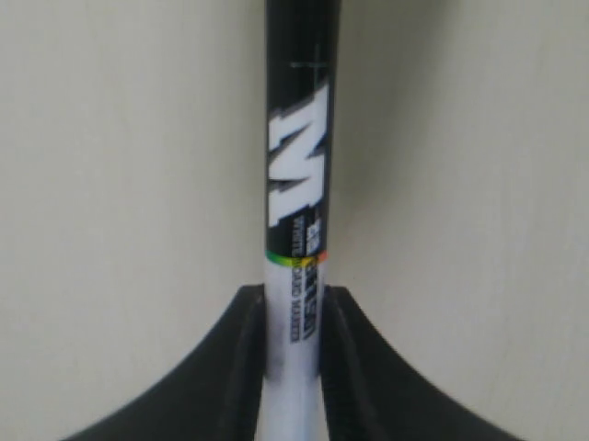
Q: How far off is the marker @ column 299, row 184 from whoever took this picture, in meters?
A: 0.090 m
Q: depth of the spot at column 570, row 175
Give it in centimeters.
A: 13.2 cm
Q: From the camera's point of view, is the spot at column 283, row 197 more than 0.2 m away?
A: No
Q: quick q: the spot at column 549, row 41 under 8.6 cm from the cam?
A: No
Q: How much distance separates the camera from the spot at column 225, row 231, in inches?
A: 6.0 in
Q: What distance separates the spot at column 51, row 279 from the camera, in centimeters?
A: 16.9 cm
